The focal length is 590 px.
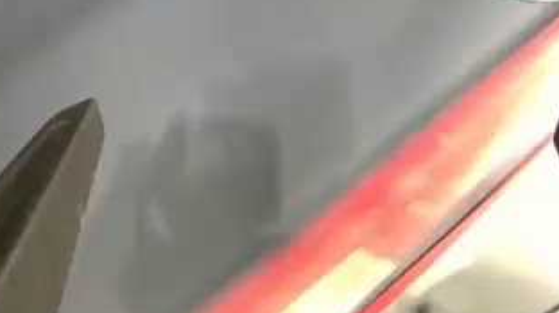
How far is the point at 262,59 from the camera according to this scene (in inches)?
10.26

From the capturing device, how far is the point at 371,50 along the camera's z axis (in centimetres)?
25.8

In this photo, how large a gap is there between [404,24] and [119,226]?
0.152 m

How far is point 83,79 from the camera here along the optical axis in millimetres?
263

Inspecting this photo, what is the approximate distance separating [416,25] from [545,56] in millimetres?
59

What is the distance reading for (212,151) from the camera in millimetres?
245

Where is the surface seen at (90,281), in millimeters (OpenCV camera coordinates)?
(-74, 49, 228)

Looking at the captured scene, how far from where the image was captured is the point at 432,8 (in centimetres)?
26.4

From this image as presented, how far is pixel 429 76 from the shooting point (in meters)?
0.251

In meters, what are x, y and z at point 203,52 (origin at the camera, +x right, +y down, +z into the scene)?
(-0.034, -0.047, 0.264)

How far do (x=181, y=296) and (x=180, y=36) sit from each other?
0.386 ft

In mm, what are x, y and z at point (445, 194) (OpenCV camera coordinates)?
(72, 17, 252)

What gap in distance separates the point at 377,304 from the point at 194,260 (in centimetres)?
7.6

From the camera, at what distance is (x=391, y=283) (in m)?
0.239

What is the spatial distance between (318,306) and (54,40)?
171mm

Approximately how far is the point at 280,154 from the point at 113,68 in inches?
3.45

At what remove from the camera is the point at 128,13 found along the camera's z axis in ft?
0.903

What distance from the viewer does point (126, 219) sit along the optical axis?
0.236 metres
